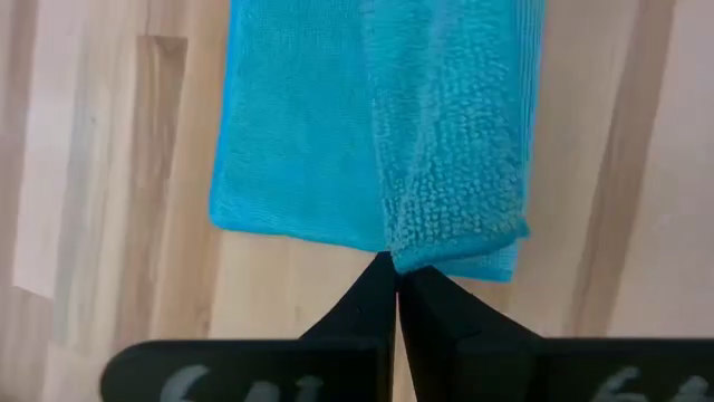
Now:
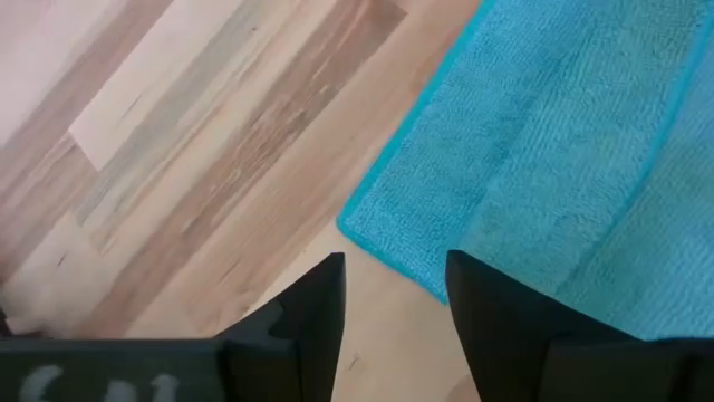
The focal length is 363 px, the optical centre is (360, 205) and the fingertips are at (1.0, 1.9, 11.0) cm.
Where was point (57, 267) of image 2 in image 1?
[66, 383]
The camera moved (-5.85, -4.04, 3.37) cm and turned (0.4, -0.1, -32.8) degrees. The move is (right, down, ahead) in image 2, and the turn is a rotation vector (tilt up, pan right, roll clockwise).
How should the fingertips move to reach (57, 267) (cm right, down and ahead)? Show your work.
In image 1: (66, 383)
Lens distortion: small
Without the rotation = (66, 383) rotated by (-0.4, 0.1, 32.8) degrees = (16, 198)
Parallax in y = 198 - 267 = -69 px
Pixels from centre = 198 - 205 = -7 px
Depth = (focal length * move down - pixels from centre * move ahead) / parallax = (363 * (-4.04) - (-7) * 3.37) / (-69) = (-1466.52 - (-23.59)) / (-69) = -1442.93 / (-69) = 20.9 cm
Right of the camera: about -17.7 cm
Down from the camera: about 3.7 cm
Offset = (right, down, depth) - fingertips = (-17.7, 3.7, 20.9) - (1.0, 1.9, 11.0) = (-18.7, 1.8, 9.9) cm
Would the fingertips close on that exact spot? no
